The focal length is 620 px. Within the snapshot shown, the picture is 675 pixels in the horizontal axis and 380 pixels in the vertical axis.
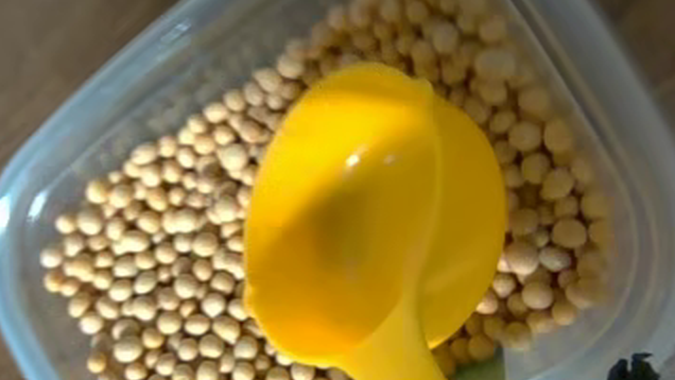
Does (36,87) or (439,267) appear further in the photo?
(36,87)

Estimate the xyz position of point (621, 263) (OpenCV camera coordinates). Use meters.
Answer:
(0.057, 0.015, 0.129)

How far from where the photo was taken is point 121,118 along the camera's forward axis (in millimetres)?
149

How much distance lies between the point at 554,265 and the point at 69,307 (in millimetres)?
128

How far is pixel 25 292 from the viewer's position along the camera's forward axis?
160 millimetres

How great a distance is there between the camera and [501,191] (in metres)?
0.128

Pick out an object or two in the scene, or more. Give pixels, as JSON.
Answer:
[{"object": "yellow scoop", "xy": [379, 214]}]

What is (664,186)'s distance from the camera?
116mm

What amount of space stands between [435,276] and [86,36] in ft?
0.553

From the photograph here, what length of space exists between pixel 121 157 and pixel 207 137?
0.024 meters

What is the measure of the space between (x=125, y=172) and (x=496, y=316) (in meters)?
0.106

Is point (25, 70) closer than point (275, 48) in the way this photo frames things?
No

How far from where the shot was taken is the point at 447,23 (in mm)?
143

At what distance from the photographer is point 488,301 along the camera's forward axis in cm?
14.8

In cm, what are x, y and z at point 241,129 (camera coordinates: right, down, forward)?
(-2.6, -1.6, 16.3)

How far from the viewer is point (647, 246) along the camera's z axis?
4.73 inches

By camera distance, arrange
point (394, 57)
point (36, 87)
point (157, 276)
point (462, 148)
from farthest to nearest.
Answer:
point (36, 87)
point (157, 276)
point (394, 57)
point (462, 148)

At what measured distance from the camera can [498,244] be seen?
12.9 cm
